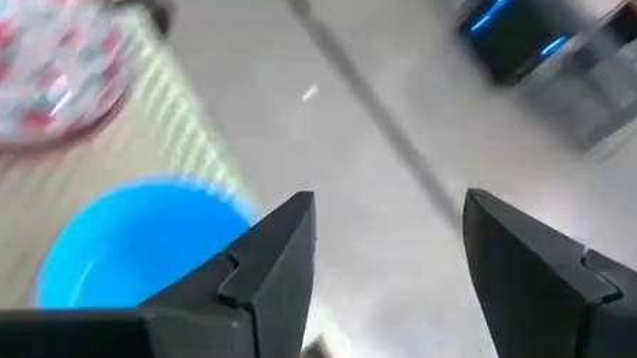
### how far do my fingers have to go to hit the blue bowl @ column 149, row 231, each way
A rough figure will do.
left 13 cm, then down 10 cm, then forward 15 cm

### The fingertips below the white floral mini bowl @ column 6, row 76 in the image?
yes

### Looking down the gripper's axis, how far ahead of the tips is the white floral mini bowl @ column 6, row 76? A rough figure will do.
approx. 19 cm

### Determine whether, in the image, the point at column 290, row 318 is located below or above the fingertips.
below

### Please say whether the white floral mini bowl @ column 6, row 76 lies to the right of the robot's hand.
no

